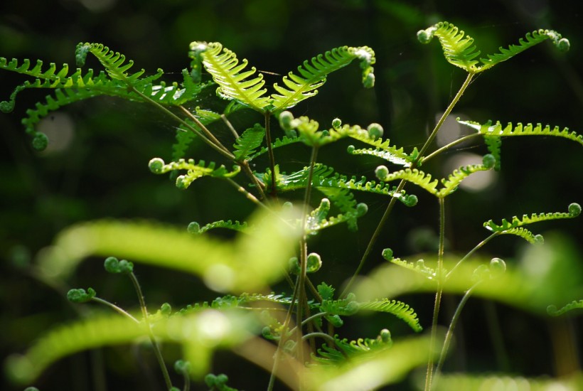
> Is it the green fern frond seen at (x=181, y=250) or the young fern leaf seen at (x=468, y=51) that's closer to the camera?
The green fern frond
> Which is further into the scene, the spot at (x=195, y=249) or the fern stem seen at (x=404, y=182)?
The fern stem seen at (x=404, y=182)
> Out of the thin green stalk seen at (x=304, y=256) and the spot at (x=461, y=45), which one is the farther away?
The spot at (x=461, y=45)
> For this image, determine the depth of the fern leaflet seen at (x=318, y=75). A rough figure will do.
0.56 metres
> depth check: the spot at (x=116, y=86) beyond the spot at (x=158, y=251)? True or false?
True
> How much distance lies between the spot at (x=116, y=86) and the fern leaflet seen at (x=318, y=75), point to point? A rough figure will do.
0.11 metres
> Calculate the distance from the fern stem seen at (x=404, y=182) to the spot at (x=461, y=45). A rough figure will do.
0.09 metres
